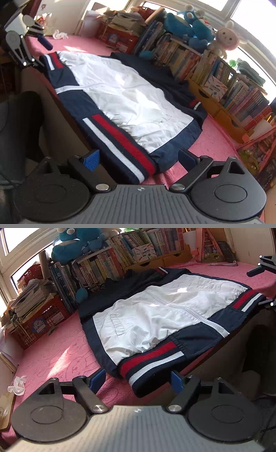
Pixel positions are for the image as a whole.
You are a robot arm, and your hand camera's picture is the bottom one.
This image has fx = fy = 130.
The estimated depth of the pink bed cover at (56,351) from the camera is 350 mm.
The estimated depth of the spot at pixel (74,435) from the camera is 37 mm.
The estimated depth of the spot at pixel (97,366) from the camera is 237 mm.
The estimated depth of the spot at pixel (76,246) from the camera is 479 mm.
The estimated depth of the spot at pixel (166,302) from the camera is 303 mm.
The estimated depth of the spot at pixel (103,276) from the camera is 635 mm.
